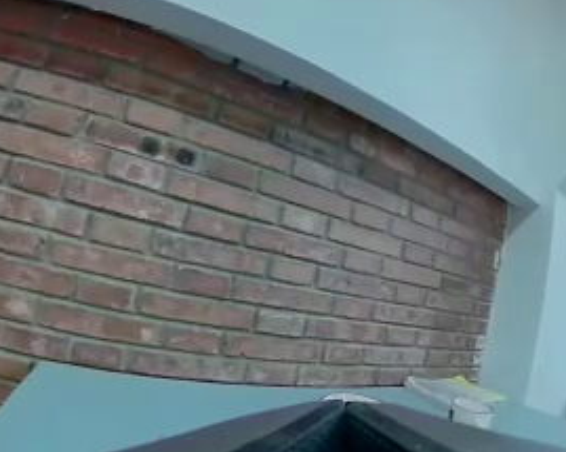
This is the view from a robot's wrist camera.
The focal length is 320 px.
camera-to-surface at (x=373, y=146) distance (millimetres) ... 779
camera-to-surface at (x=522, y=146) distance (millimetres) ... 815
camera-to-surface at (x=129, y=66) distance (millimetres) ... 588
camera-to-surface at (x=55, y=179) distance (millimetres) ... 538
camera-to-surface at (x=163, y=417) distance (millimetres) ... 441
